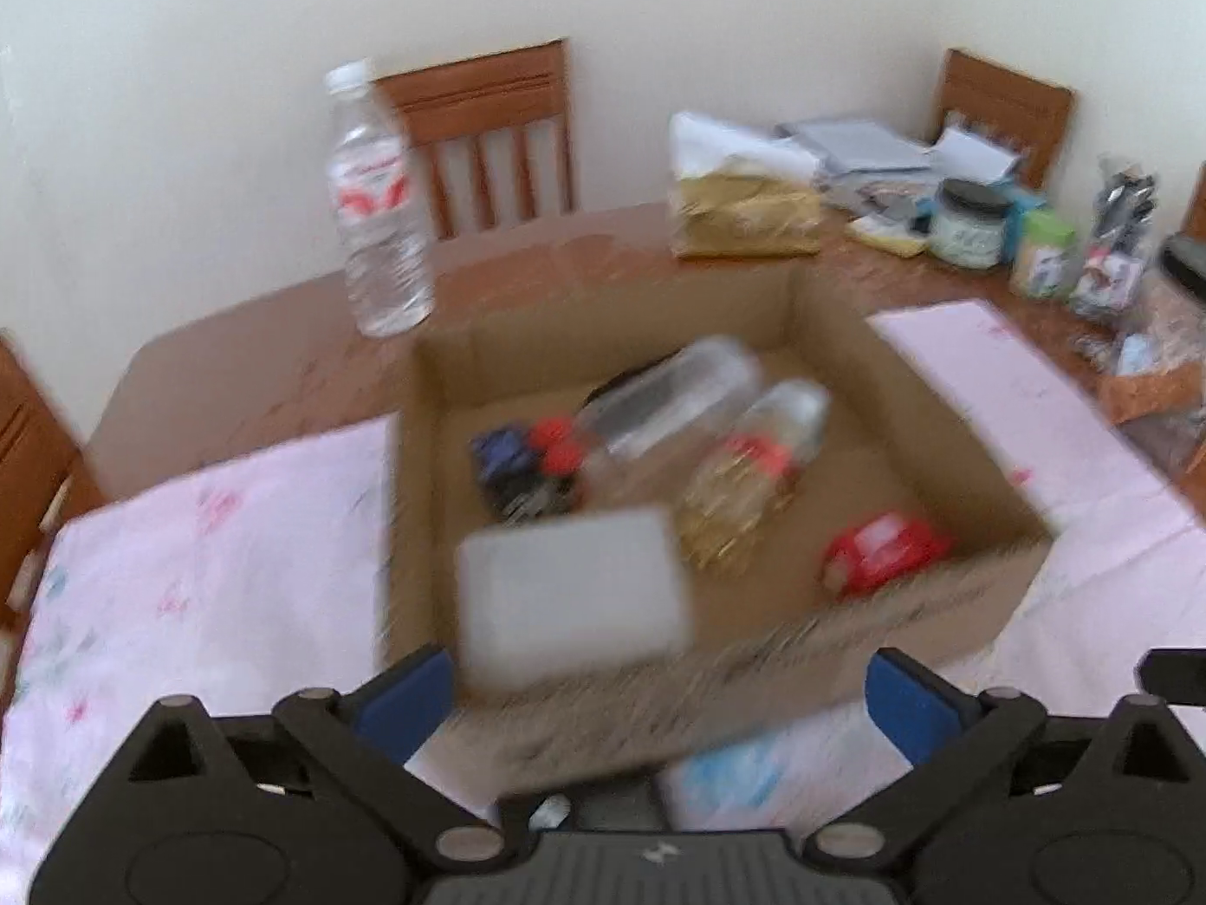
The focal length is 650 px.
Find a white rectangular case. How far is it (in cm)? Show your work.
Position in the image: (573, 595)
Opposite edges: (458, 618), (686, 579)
Size in pixels = √((686 - 458)² + (618 - 579)²) = 231 px
Actual size ≈ 8.7 cm
Depth = focal length × actual size / size in pixels = 650 × 8.7 / 231 = 24.5 cm
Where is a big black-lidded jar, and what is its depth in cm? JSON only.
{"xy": [1205, 343], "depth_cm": 29.1}
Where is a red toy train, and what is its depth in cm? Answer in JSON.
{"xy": [880, 551], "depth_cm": 26.1}
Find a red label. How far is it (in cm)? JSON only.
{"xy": [762, 457], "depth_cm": 27.7}
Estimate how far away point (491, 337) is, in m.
0.36
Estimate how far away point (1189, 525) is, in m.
0.31
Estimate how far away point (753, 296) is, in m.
0.39
